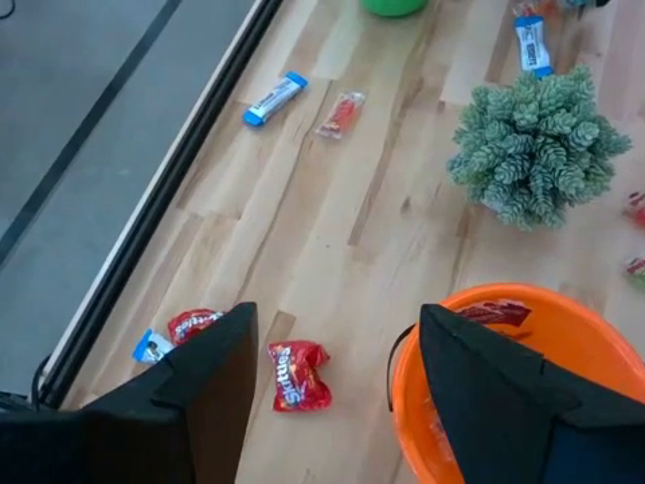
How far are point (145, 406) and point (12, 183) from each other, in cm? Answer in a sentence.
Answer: The distance separating point (145, 406) and point (12, 183) is roughly 202.5 cm.
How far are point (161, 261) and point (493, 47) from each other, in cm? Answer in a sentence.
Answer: The distance separating point (161, 261) and point (493, 47) is roughly 50.2 cm.
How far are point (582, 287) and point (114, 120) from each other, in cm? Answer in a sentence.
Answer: The distance separating point (582, 287) and point (114, 120) is roughly 177.4 cm.
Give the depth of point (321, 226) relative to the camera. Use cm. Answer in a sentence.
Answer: From the viewpoint of this photo, point (321, 226) is 50.3 cm away.
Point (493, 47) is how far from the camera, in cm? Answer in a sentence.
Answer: The depth of point (493, 47) is 57.7 cm.
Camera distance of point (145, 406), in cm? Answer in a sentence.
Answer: Along the camera's viewing axis, point (145, 406) is 5.7 cm out.
